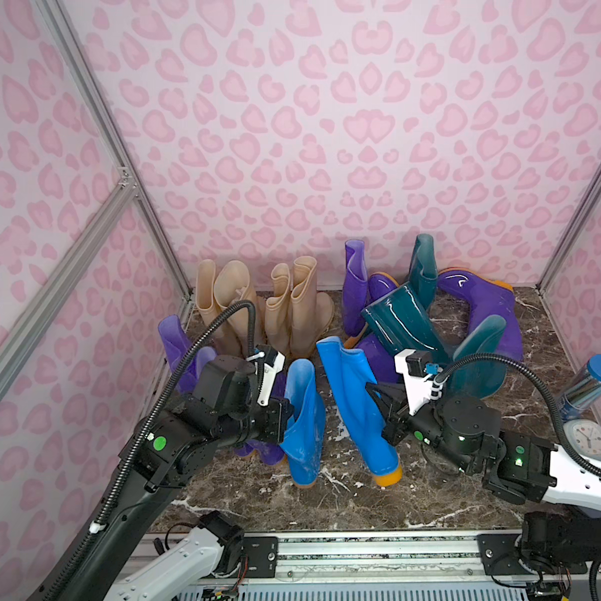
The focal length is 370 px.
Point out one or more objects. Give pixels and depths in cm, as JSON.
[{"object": "purple rain boot lying", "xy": [360, 291], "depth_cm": 90.7}, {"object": "aluminium base rail", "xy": [424, 567], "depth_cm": 73.8}, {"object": "blue capped clear bottle", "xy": [600, 372], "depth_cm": 78.9}, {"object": "aluminium corner frame post", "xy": [128, 189], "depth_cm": 91.5}]
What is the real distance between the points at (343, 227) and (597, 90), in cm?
66.6
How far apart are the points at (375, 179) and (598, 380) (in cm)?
70.5
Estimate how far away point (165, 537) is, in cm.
73.5
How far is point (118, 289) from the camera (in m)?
0.94
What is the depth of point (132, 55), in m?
0.78
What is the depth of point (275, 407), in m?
0.57
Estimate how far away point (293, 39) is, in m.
0.77
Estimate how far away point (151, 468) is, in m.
0.41
